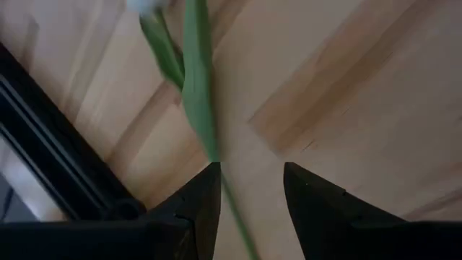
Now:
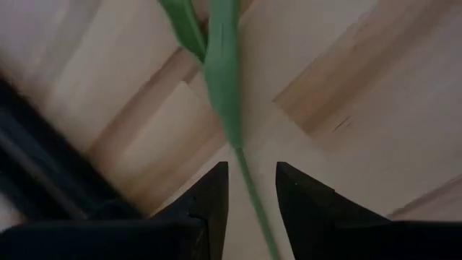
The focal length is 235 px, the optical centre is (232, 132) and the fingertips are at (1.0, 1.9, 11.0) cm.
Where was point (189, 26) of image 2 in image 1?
[170, 61]
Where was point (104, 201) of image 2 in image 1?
[118, 200]
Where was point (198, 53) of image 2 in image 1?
[179, 84]
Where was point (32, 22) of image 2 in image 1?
[65, 51]
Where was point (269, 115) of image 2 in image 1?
[244, 135]
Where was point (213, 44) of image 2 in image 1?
[187, 77]
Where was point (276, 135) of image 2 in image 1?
[251, 152]
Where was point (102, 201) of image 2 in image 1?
[116, 200]
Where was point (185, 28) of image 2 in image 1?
[168, 63]
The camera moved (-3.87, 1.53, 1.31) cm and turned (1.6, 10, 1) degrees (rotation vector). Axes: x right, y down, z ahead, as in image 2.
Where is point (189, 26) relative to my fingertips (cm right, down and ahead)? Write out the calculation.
Same point in image 1: (170, 61)
Lens distortion: small
Without the rotation = (170, 61) rotated by (-1.6, -10, -1) degrees = (123, 65)
Shift in x = 123 − 189 = -66 px
Pixels from centre = 123 − 232 = -109 px
Depth = (focal length × move right − pixels from centre × move ahead) / shift = (235 × (-3.87) − (-109) × 1.31) / (-66) = (-909.45 − (-142.79)) / (-66) = -766.66 / (-66) = 11.6 cm
Right of the camera = (x − centre x) × depth / focal length = (189 − 232) × 11.6 / 235 = -2.1 cm
Down from the camera = (y − centre y) × depth / focal length = (26 − 132) × 11.6 / 235 = -5.2 cm
Offset = (right, down, depth) − fingertips = (-2.1, -5.2, 11.6) − (1.0, 1.9, 11.0) = (-3.1, -7.1, 0.6) cm
Between the fingers? no
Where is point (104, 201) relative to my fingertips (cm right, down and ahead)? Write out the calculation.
Same point in image 1: (118, 200)
Lens distortion: small
Without the rotation = (118, 200) rotated by (-1.6, -10, -1) degrees = (62, 218)
Shift in x = 62 − 104 = -42 px
Pixels from centre = 62 − 232 = -170 px
Depth = (focal length × move right − pixels from centre × move ahead) / shift = (235 × (-3.87) − (-170) × 1.31) / (-42) = (-909.45 − (-222.7)) / (-42) = -686.75 / (-42) = 16.4 cm
Right of the camera ≈ -9.1 cm
Down from the camera ≈ 4.9 cm
Offset = (right, down, depth) − fingertips = (-9.1, 4.9, 16.4) − (1.0, 1.9, 11.0) = (-10.1, 3.0, 5.4) cm
Between the fingers? no
